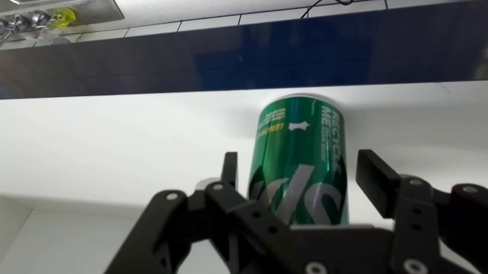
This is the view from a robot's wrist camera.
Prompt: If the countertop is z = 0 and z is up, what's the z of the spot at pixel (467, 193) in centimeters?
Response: 6.8

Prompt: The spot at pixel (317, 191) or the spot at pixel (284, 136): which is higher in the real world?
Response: spot at pixel (317, 191)

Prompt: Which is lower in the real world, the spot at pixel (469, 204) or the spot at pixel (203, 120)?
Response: spot at pixel (203, 120)

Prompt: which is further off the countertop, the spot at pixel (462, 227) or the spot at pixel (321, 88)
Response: spot at pixel (462, 227)

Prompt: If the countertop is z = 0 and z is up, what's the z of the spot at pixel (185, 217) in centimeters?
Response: 9.3

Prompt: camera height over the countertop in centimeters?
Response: 12.4

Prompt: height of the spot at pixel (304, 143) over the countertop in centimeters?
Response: 3.9

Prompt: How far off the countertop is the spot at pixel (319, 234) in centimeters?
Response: 9.6

